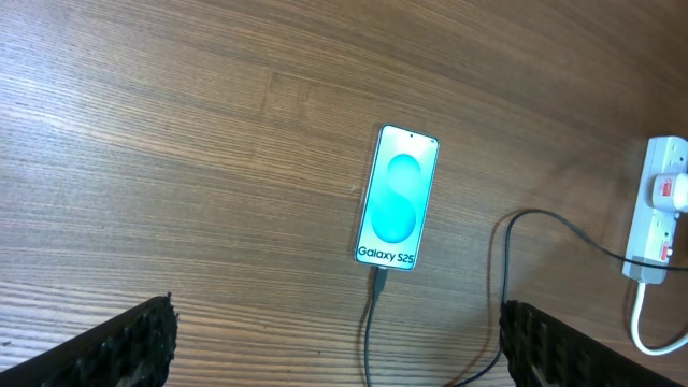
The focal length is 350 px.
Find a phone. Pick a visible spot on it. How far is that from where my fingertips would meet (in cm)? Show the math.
Where the fingertips would meet: pixel (341, 317), depth ≈ 9.5 cm
Phone: pixel (404, 161), depth ≈ 36.9 cm
Forward = object depth − fingertip depth = 36.9 − 9.5 = 27.4 cm
Right of the fingertips ≈ 6.4 cm
Down from the fingertips ≈ -6.8 cm
Total distance = √(forward² + right² + down²) = √(27.4² + 6.4² + (-6.8)²) = 28.9 cm
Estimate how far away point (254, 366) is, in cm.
33.6
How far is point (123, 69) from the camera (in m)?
0.293
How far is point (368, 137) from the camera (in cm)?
36.4
